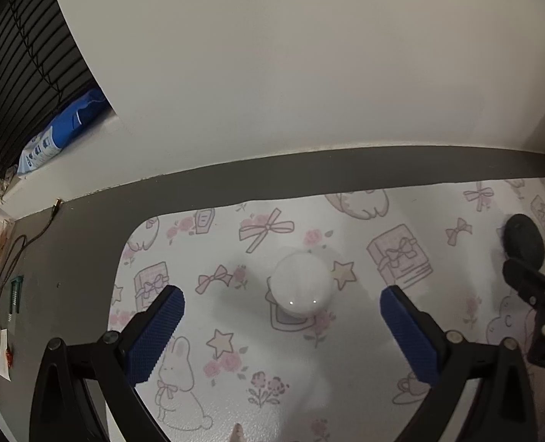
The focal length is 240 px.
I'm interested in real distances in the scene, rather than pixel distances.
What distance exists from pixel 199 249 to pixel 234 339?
72 mm

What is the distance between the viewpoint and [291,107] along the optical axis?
0.163m

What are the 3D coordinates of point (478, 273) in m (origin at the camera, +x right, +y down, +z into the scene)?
(0.143, 0.037, 0.114)

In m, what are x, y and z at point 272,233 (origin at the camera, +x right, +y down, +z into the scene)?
(0.000, 0.009, 0.164)

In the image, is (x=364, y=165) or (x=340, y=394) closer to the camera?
(x=340, y=394)

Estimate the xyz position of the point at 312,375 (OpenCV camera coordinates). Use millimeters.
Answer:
(22, 88, 111)

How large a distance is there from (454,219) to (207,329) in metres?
0.194

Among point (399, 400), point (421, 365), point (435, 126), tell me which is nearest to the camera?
point (421, 365)

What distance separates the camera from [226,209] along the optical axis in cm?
18.4

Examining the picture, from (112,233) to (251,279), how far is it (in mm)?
161

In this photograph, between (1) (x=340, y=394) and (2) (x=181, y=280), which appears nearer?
(1) (x=340, y=394)

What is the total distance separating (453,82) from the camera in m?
0.120

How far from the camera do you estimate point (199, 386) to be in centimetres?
11.7

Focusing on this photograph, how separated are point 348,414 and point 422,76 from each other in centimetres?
23.1

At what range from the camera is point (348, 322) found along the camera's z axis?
0.404 feet

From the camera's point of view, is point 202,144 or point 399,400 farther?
point 202,144

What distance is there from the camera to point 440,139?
173mm

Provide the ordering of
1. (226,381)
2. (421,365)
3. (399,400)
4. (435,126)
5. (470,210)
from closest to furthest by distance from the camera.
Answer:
1. (421,365)
2. (399,400)
3. (226,381)
4. (470,210)
5. (435,126)

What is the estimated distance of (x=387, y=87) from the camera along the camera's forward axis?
0.455ft

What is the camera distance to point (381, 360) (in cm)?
10.7

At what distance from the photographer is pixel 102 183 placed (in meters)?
0.234

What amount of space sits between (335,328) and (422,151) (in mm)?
171

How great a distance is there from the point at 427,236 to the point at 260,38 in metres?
0.173
